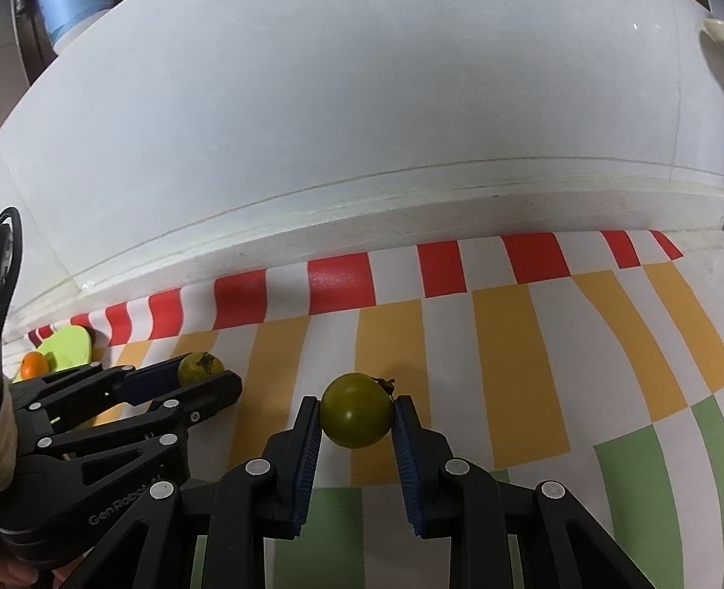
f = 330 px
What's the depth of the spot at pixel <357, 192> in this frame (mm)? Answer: 204 millimetres
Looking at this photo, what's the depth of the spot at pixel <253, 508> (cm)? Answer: 5.8 centimetres
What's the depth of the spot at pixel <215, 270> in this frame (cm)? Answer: 22.4 centimetres
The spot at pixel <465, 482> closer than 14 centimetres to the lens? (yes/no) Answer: Yes
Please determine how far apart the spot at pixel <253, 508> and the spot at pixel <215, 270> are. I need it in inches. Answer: 7.8 inches
